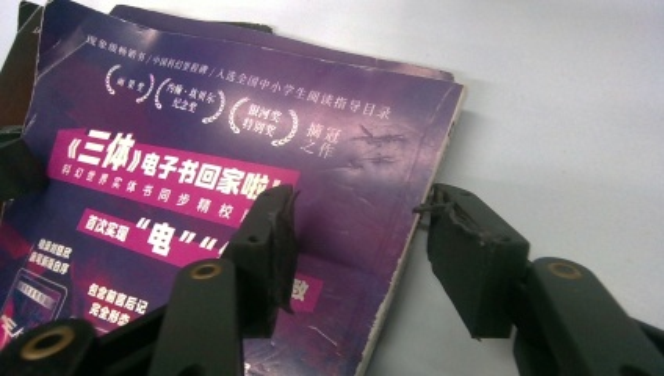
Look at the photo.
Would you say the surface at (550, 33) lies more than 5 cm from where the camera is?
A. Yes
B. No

A.

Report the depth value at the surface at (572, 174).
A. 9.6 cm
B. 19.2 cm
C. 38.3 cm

A.

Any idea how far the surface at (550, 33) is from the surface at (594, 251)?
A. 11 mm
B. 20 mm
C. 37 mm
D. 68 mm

D.

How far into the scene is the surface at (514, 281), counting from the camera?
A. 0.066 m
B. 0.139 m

A.

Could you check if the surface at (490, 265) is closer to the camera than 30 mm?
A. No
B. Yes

A.

